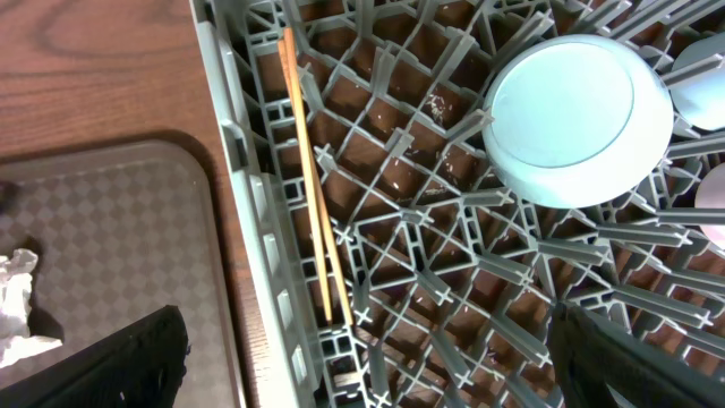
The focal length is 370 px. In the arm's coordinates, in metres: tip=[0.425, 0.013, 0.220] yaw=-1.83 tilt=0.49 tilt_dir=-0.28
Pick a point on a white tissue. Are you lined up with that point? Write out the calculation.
White tissue: pixel (20, 346)
Where the gripper would land: (356, 259)
Offset right in the picture ~ -0.276 m
Offset up in the picture ~ -0.074 m
Picture right, in the arm's axes = (cos(yaw), sin(yaw)) = (cos(-1.83), sin(-1.83)) = (-0.256, -0.967)
Picture up, in the arm's axes = (-sin(yaw), cos(yaw)) = (0.967, -0.256)
Move = offset right * picture right + offset up * picture up = -0.276 * (-0.256, -0.967) + (-0.074) * (0.967, -0.256) = (-0.001, 0.286) m
New position = tip + move = (0.425, 0.013) + (-0.001, 0.286) = (0.424, 0.299) m
Length of the move = sqrt((-0.001)**2 + 0.286**2) = 0.286 m
Lined up (within 0.02 m)? 0.286 >= 0.02, so no
